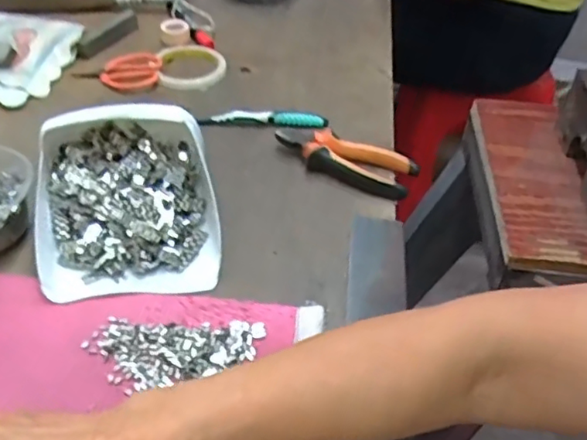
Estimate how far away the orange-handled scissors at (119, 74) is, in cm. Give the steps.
Edge pixels: (75, 74), (160, 57)
Actual size parallel to the image plane ≈ 10.9 cm
Apparent size = √((160 − 75)² + (74 − 57)²) = 87 px
Focal length ≈ 590 px
Depth = focal length × actual size / apparent size = 590 × 10.9 / 87 = 73.9 cm
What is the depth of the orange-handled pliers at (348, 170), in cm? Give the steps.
Edge pixels: (277, 128), (409, 175)
Actual size parallel to the image plane ≈ 14.7 cm
Apparent size = √((409 − 277)² + (175 − 128)²) = 140 px
Depth = focal length × actual size / apparent size = 590 × 14.7 / 140 = 62.0 cm
